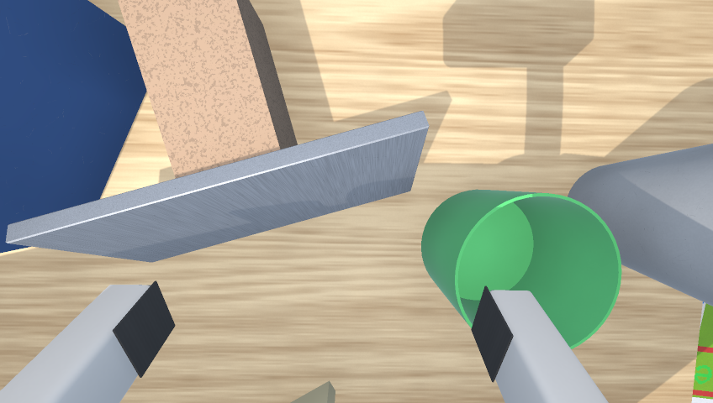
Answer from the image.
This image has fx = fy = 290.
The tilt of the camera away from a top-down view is 4°.
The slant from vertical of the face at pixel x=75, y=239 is 23°.
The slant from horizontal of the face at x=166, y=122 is 0°.
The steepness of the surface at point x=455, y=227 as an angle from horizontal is 90°.
